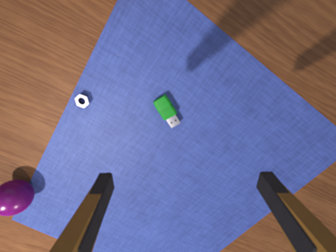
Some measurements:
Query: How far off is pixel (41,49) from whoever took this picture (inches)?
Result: It's 7.0 in away.
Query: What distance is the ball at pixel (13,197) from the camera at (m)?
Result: It's 0.209 m away.
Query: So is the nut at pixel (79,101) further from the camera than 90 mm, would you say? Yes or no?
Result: Yes
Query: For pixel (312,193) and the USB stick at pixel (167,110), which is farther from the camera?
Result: The farther one is pixel (312,193).
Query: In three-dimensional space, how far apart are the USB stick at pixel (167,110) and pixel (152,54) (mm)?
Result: That's roughly 58 mm.
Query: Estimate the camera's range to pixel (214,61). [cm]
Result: Roughly 17.8 cm from the viewpoint.
